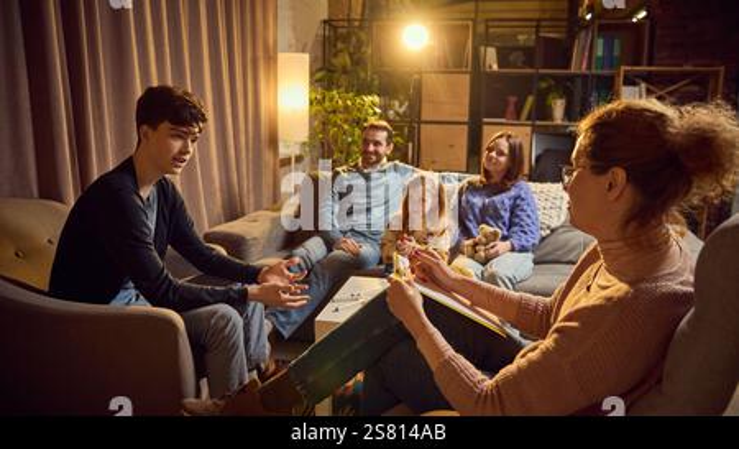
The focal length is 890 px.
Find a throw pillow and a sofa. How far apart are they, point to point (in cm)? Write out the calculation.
Throw pillow: at (549, 206), depth: about 458.2 cm
Sofa: at (276, 240), depth: about 445.9 cm
Offset across the image: about 140.4 cm
Depth offset = 458.2 - 445.9 = 12.3 cm
Straight-line distance = sqrt(offset across the image^2 + depth offset^2) = sqrt(140.4^2 + 12.3^2) = 140.9 cm
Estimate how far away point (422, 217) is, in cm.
426.3
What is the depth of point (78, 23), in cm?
343.1
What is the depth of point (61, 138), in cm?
337.6
